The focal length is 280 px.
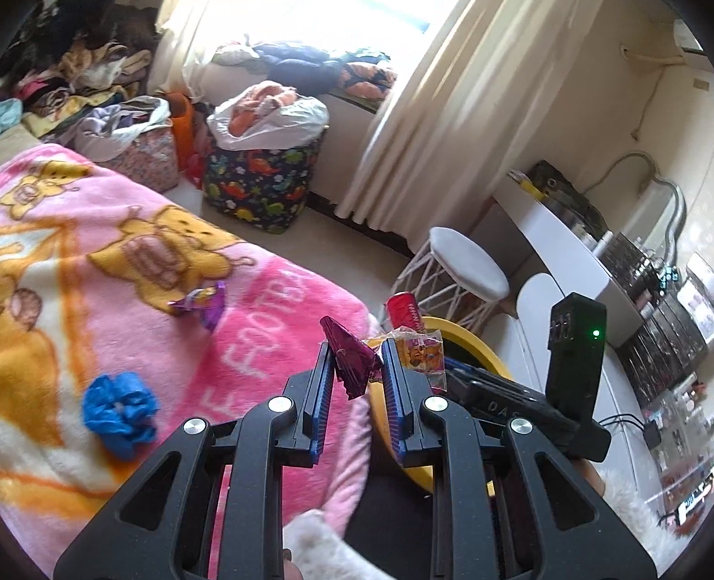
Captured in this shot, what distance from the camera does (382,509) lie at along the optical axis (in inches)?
8.21

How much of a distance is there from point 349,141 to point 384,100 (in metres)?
0.28

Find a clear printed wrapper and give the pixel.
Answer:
[421, 351]

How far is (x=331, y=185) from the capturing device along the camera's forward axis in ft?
4.59

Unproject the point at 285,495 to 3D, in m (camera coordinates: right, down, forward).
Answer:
(-0.058, 0.171, 0.181)

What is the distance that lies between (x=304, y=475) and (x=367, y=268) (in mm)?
1204

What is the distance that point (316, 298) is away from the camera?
1.212 ft

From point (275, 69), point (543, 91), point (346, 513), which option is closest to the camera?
point (346, 513)

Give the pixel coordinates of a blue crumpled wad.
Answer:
[118, 410]

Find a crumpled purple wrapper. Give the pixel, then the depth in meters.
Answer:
[350, 360], 0.109 meters

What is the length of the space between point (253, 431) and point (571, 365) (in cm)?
17.7

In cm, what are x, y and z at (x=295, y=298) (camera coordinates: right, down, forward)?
(-7.8, 1.0, 35.2)

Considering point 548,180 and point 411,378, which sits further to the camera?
point 548,180

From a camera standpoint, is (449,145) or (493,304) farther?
(449,145)

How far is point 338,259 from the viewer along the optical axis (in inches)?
52.30

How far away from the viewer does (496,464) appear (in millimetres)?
61

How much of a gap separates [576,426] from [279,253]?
119.2 cm

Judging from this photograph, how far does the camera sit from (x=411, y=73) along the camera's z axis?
90.1 centimetres

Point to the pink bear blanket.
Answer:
(104, 251)

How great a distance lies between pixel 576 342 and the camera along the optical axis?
136 millimetres

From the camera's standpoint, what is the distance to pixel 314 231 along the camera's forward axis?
4.570 ft
